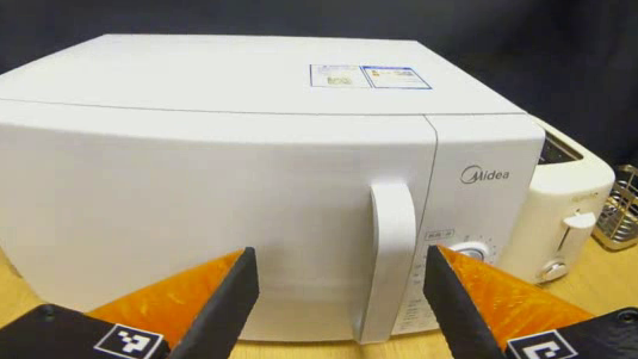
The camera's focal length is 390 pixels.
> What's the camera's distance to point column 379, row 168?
19.1 cm
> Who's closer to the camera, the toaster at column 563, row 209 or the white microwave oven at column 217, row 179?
the white microwave oven
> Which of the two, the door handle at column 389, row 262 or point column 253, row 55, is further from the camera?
point column 253, row 55
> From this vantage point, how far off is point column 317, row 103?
21.3 cm
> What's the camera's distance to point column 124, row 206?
19.8 cm
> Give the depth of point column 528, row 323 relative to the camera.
8.9 cm
